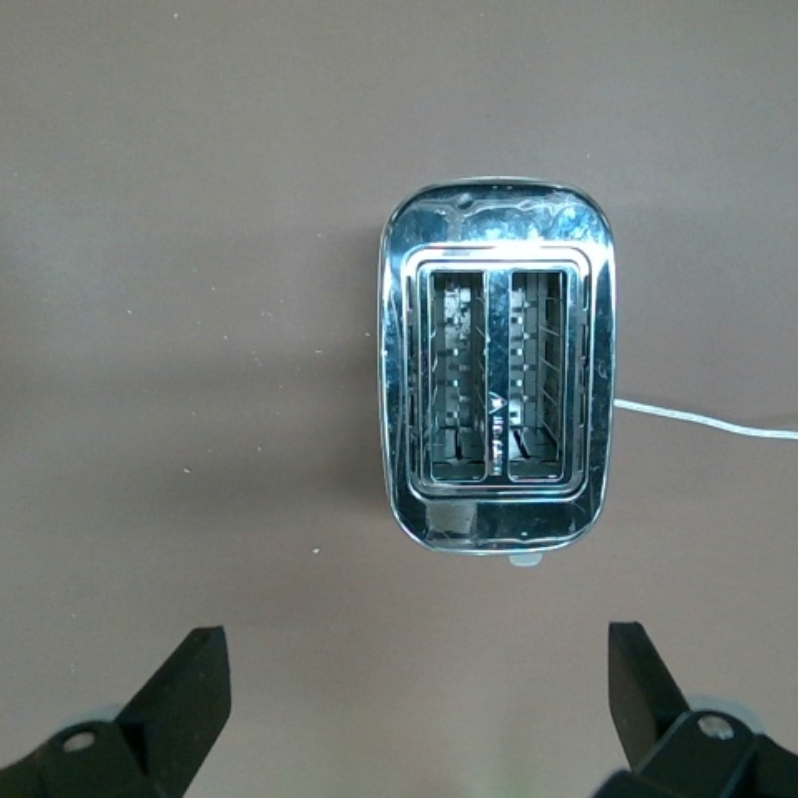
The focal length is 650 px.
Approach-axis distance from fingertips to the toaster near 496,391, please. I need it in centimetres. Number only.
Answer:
26.8
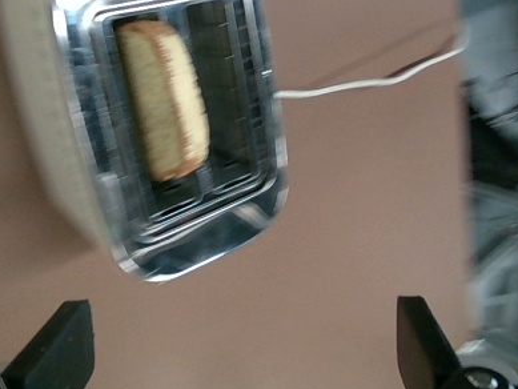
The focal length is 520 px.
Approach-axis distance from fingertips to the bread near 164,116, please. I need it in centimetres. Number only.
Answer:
16.4
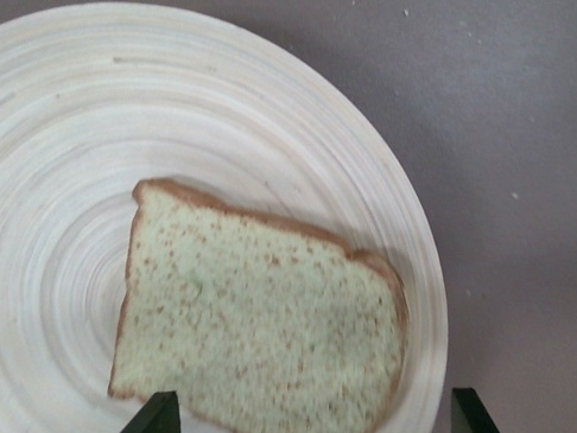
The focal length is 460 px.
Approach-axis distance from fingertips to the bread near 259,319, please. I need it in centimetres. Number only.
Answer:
4.3
